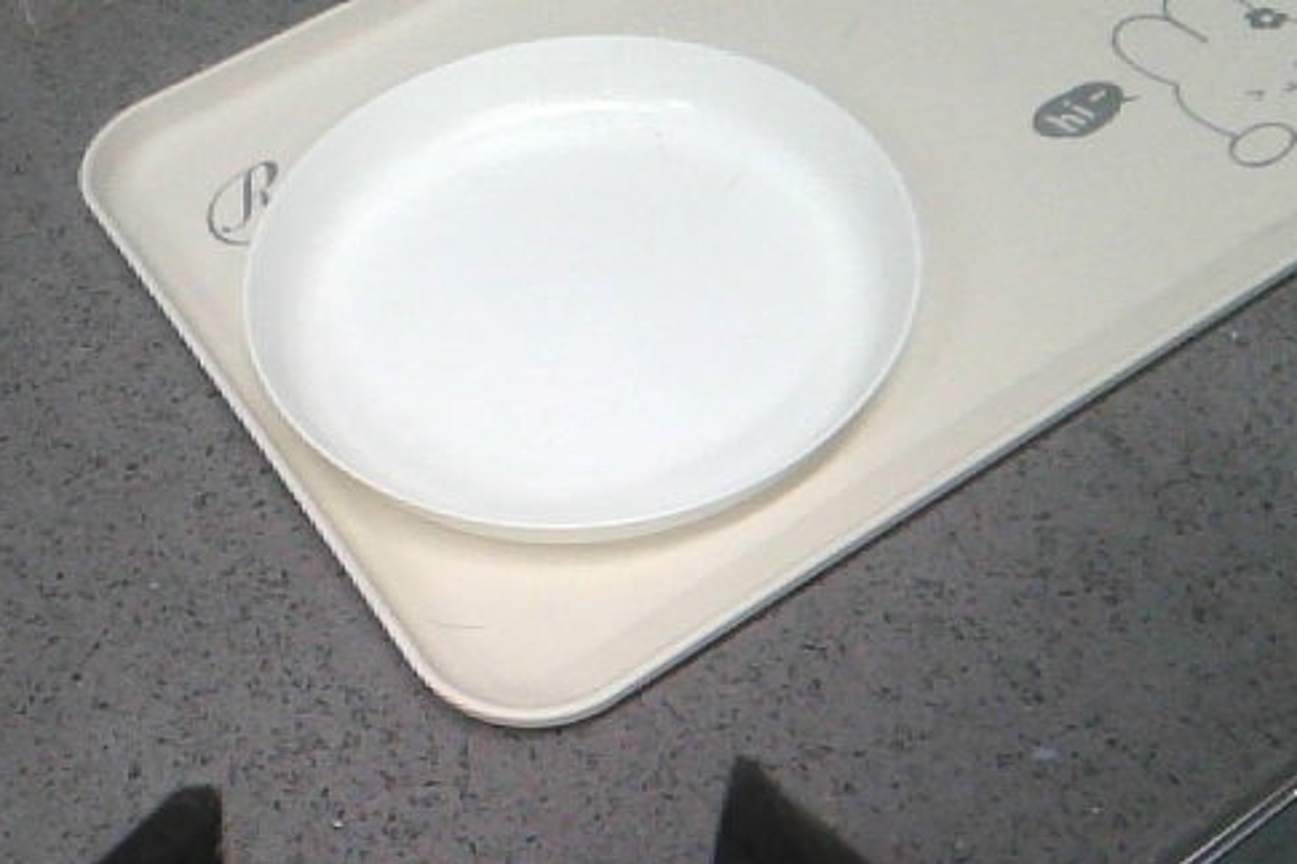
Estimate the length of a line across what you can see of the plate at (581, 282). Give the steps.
Physical span: about 18.1 cm
Edges: (247, 288), (915, 288)
Apparent span = 915 - 247 = 668 px
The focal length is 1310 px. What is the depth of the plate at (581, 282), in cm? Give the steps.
Distance from the camera = focal length * physical span / apparent span = 1310 * 18.1 / 668 = 35.5 cm
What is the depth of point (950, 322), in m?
0.355
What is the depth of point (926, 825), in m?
0.284
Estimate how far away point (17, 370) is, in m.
0.389
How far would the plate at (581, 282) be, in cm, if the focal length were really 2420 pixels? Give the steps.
Distance from the camera = focal length * physical span / apparent span = 2420 * 18.1 / 668 = 65.6 cm
